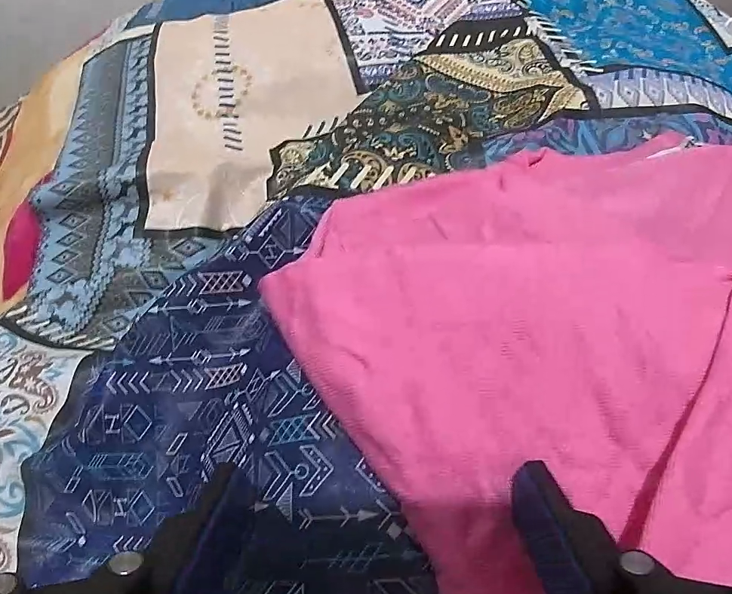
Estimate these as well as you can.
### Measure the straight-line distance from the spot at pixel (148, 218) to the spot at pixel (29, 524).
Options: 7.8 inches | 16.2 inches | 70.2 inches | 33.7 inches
7.8 inches

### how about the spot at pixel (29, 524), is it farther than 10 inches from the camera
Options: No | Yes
No

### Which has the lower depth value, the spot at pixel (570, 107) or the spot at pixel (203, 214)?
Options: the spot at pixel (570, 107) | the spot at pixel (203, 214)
the spot at pixel (570, 107)

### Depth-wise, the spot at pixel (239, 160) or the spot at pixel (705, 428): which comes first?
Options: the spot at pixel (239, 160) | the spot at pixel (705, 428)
the spot at pixel (705, 428)

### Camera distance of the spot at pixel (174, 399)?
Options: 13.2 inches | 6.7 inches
6.7 inches

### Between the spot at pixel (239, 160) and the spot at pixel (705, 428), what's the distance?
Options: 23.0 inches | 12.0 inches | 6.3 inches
12.0 inches

